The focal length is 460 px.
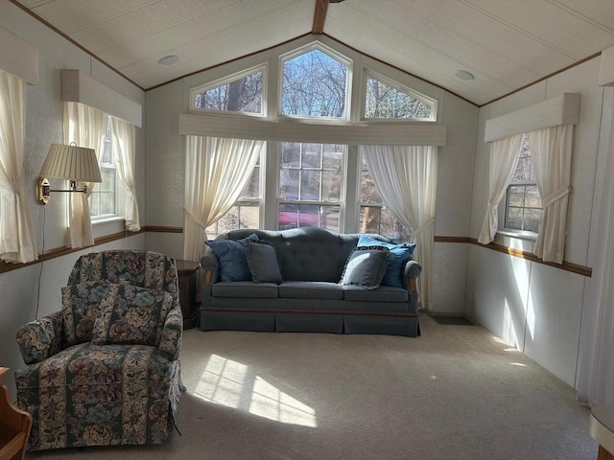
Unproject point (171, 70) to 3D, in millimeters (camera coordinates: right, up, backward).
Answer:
(-1402, 1650, -4785)

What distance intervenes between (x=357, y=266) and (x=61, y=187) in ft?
8.90

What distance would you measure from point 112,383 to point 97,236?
1.91 m

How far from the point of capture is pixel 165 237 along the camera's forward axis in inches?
210

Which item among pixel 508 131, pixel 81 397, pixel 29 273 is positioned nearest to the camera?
pixel 81 397

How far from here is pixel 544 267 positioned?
153 inches

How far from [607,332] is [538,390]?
0.69 m

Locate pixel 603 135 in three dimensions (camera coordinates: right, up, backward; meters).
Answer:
(2.09, 0.67, -3.26)

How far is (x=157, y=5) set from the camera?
3.30 metres

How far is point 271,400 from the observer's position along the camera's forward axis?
311 cm

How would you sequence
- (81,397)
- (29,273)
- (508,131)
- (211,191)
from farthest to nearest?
(211,191), (508,131), (29,273), (81,397)

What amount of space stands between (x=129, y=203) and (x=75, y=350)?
2302mm

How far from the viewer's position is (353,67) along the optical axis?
17.5 feet

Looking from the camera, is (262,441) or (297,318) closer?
(262,441)

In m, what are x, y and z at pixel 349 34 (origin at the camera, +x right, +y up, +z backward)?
(0.45, 2.05, -4.84)

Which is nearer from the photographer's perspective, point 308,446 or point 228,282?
point 308,446

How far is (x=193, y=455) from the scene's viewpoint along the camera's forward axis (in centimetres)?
246

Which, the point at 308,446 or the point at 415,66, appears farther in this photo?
the point at 415,66

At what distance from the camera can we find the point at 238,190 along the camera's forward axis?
5.25m

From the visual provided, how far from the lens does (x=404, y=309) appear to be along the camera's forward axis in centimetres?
455

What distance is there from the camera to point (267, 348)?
4.11 meters

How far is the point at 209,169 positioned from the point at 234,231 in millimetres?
767

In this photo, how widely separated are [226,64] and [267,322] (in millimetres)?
2890
